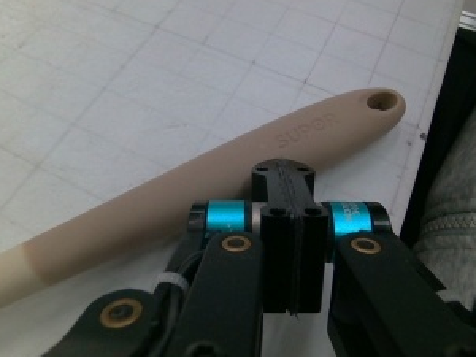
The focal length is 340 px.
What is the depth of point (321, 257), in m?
0.07
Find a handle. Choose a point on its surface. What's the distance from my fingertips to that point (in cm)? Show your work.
Where the fingertips would meet: at (277, 192), depth ≈ 11.2 cm
Handle: at (227, 168), depth ≈ 9.9 cm
Ahead = object depth − fingertip depth = 9.9 − 11.2 = -1.3 cm
Right of the fingertips ≈ -1.6 cm
Down from the fingertips ≈ -0.7 cm
Total distance = √(ahead² + right² + down²) = √((-1.3)² + (-1.6)² + (-0.7)²) = 2.2 cm
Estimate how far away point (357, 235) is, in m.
0.07
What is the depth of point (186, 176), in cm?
9.7
